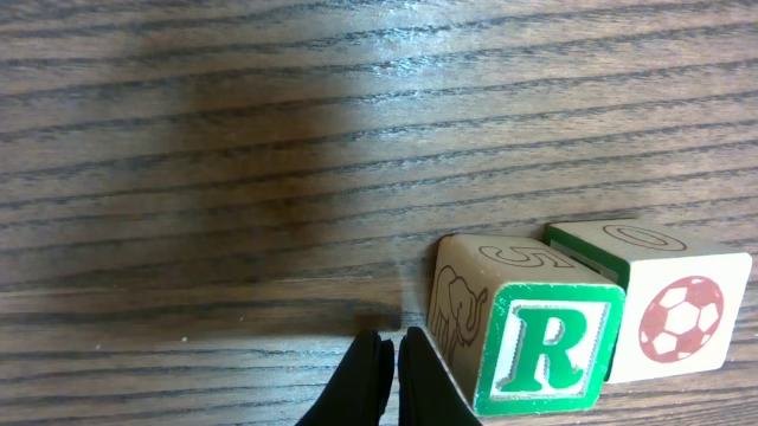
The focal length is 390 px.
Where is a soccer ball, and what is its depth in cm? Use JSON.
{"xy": [680, 321], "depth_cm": 8.2}
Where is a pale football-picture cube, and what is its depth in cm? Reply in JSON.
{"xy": [682, 273], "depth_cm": 7.9}
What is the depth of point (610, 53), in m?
0.095
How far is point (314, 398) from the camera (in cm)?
10.6
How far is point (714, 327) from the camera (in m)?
0.085
